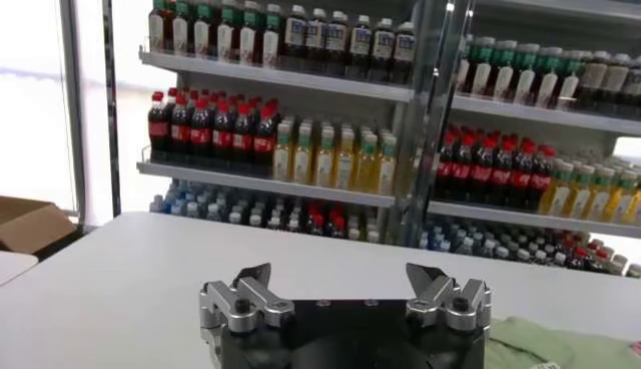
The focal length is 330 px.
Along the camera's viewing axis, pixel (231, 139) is 1112 millimetres out.
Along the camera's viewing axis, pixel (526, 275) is 582 millimetres out.
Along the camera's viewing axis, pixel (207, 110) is 1095 millimetres out.
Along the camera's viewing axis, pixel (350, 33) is 1054 millimetres out.
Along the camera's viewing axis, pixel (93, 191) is 1882 millimetres out.
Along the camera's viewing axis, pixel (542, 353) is 359 millimetres out.
